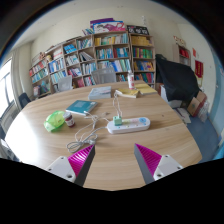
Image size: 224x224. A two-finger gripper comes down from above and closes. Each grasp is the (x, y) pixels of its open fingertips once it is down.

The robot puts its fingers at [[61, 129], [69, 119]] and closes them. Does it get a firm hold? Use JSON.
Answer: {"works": false, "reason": "finger_hits_object"}

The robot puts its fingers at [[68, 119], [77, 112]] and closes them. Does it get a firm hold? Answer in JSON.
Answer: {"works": false, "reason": "finger_hits_object"}

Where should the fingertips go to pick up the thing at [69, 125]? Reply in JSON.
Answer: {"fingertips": [[63, 121], [73, 115]]}

